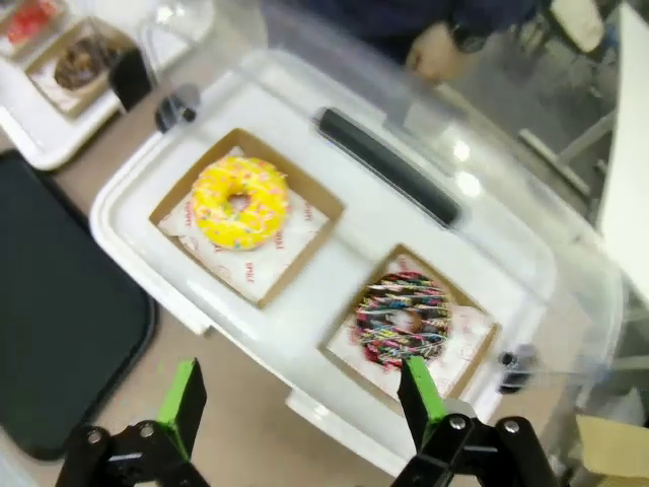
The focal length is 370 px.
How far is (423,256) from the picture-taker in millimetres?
380

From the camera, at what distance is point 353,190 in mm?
388

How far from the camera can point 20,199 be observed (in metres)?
0.330

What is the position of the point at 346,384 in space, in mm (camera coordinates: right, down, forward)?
(20, 127, 335)

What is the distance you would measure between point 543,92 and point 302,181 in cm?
195.7

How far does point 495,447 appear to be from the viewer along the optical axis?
0.080 m

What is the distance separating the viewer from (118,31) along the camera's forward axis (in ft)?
1.201

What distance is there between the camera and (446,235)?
1.282 feet

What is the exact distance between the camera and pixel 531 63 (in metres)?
1.704

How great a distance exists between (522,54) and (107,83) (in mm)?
2184

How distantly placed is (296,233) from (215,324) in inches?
4.67

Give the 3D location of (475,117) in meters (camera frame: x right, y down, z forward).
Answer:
(0.691, -0.615, 1.515)

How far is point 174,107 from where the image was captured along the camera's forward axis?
31.9cm

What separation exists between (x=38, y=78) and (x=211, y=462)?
53.9 centimetres

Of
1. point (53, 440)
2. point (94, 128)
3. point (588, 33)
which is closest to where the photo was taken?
point (53, 440)

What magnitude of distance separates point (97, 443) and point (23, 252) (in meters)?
0.375

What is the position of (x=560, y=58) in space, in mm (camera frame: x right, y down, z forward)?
(1507, -1233, 1769)

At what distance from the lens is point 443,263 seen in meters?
0.381

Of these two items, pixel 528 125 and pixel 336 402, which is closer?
pixel 336 402

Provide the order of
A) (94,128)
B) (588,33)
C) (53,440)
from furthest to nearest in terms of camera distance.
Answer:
1. (588,33)
2. (94,128)
3. (53,440)

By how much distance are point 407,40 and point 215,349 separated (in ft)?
1.675

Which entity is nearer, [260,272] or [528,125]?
[260,272]

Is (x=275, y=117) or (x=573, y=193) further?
(x=573, y=193)
